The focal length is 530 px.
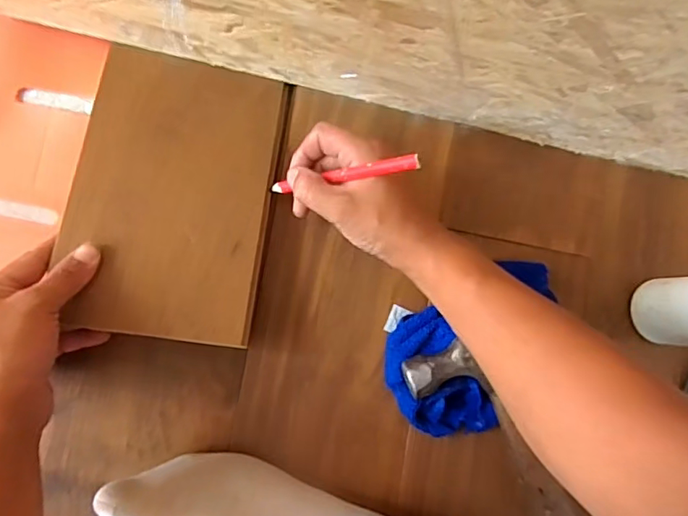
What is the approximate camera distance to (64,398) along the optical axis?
1.391 ft

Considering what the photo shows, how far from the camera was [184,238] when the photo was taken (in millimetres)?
425

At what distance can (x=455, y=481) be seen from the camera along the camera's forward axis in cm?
47.3

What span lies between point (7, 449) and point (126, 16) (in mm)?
317

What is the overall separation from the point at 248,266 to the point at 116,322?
0.359 feet

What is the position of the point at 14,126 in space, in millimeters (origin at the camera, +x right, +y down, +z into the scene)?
(-282, -112, 450)

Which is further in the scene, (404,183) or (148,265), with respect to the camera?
(404,183)

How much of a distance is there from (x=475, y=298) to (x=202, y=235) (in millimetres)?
220

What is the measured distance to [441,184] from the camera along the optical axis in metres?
0.495

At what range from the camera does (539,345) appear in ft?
1.090

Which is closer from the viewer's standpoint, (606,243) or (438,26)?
(438,26)

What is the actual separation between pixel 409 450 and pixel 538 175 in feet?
0.951

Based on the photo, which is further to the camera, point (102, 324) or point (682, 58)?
point (102, 324)

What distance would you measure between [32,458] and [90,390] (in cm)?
9.8

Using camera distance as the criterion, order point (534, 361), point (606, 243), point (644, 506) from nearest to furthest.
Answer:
1. point (644, 506)
2. point (534, 361)
3. point (606, 243)

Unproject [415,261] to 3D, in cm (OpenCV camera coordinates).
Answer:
(5.4, 0.2, 39.4)

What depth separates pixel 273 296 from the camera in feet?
1.519

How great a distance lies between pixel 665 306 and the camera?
1.517 ft

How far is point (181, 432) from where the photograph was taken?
0.438 m

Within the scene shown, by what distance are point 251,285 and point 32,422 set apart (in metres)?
0.174

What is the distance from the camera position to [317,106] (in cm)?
48.2

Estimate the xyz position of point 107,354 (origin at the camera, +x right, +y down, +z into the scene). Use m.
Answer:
(-0.193, 0.079, 0.429)

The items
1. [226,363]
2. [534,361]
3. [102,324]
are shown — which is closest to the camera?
[534,361]
